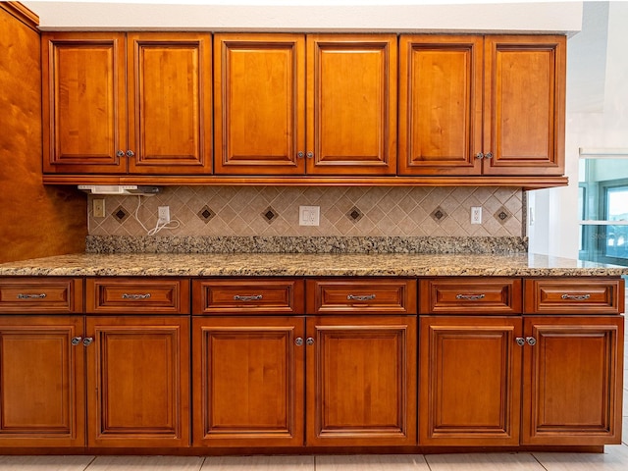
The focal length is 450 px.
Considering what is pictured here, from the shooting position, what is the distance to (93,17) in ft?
7.04

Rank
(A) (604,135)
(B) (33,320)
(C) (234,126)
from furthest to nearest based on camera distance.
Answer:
(A) (604,135), (C) (234,126), (B) (33,320)

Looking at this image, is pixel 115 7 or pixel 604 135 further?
pixel 604 135

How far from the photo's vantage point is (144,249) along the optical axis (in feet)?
8.34

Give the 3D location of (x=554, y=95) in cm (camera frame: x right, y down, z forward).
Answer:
(117, -68, 219)

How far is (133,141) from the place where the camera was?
2.20 m

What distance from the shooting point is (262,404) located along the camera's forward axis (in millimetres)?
1902

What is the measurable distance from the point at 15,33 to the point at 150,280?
1.29 meters

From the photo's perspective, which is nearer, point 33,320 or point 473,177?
point 33,320

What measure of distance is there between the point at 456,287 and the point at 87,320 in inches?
60.7

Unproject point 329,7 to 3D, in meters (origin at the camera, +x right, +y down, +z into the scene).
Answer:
(0.07, -1.09, 2.14)

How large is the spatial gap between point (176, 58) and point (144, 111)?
298mm

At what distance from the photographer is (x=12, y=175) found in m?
2.01

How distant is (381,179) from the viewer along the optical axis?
2221 millimetres

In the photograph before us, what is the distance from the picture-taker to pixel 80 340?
1862 millimetres

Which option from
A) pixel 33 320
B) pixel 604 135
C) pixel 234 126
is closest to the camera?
pixel 33 320

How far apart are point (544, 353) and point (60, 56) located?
2607 mm

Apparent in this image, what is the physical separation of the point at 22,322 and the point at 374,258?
159 cm

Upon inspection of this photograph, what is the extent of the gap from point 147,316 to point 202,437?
56cm

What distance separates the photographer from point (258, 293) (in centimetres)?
188

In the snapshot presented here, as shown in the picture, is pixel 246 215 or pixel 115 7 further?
pixel 246 215

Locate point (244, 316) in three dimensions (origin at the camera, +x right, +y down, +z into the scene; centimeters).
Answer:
(-29, 34, 188)

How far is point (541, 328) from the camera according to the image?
6.19 feet
